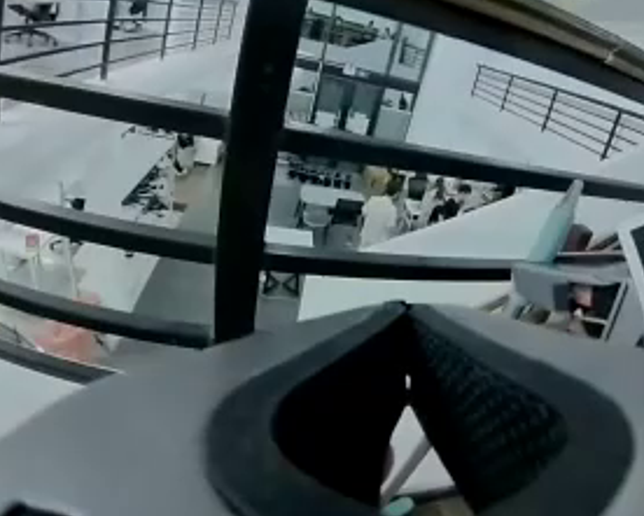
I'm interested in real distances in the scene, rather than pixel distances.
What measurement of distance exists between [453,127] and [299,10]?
6.976 meters

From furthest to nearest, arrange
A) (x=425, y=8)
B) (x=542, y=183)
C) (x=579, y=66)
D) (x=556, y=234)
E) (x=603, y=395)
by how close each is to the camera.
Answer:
(x=542, y=183), (x=579, y=66), (x=425, y=8), (x=556, y=234), (x=603, y=395)

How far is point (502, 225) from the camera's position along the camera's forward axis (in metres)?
2.274

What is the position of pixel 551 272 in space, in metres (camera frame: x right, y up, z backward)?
(0.162, -0.020, -0.229)

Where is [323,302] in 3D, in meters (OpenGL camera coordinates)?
(0.006, -0.315, -2.631)

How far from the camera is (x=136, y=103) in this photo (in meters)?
0.358

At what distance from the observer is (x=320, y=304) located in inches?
104.45

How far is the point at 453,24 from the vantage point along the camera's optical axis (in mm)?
306

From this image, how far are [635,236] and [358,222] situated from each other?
5.959m

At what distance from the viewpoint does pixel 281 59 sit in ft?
1.088

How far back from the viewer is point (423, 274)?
1.818ft

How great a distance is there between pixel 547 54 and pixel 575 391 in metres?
0.442

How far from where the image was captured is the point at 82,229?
0.461 meters

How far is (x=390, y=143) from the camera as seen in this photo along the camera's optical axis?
16.33 inches

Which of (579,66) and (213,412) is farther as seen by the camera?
(579,66)

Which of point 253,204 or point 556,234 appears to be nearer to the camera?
point 556,234

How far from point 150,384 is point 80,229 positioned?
1.577 feet

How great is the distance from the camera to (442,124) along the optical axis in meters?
6.344

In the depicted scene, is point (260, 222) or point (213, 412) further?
point (260, 222)

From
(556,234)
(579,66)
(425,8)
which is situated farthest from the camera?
(579,66)

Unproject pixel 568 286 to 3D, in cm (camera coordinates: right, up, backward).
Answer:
(16.2, -2.9, -21.1)

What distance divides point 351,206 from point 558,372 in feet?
19.493

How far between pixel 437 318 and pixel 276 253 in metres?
0.409
